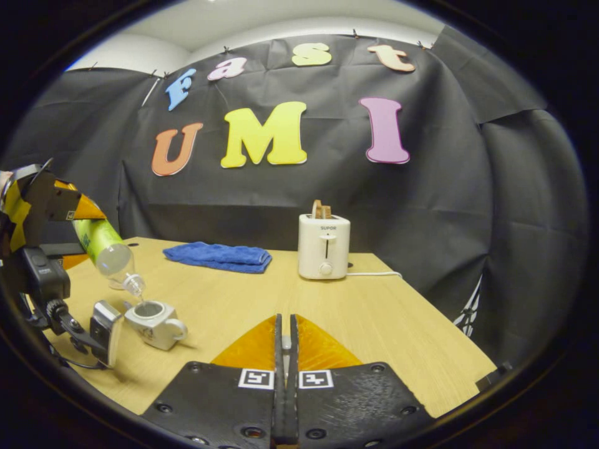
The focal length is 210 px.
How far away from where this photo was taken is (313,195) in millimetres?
670

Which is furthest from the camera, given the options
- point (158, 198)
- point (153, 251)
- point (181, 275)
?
point (158, 198)

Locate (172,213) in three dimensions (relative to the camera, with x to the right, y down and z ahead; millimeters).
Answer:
(-575, -60, 767)

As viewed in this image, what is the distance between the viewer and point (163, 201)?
768mm

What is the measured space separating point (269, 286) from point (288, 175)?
0.438m

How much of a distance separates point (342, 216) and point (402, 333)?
495mm

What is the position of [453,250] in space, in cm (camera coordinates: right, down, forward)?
(56.1, 10.0, 55.1)

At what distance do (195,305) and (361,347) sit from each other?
29.7 cm

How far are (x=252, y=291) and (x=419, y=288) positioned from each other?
0.611m

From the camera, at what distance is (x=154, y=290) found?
1.074 ft

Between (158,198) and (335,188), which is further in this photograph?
(158,198)

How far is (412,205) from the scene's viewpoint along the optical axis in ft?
1.971

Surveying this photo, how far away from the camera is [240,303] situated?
34.0 cm

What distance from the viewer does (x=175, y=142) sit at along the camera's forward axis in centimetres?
75.6

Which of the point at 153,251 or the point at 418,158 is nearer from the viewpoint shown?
the point at 418,158

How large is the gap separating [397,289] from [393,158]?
1.498ft

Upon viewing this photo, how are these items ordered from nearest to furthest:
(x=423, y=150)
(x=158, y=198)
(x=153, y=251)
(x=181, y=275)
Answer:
(x=181, y=275), (x=423, y=150), (x=153, y=251), (x=158, y=198)

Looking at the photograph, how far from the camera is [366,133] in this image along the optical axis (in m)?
0.586

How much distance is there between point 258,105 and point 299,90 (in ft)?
0.613

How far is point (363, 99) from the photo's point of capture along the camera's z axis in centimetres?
56.2

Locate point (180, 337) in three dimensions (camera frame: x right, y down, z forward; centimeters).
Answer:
(-15.2, 16.4, 17.9)

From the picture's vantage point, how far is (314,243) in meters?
0.461

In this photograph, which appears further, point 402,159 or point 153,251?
point 153,251
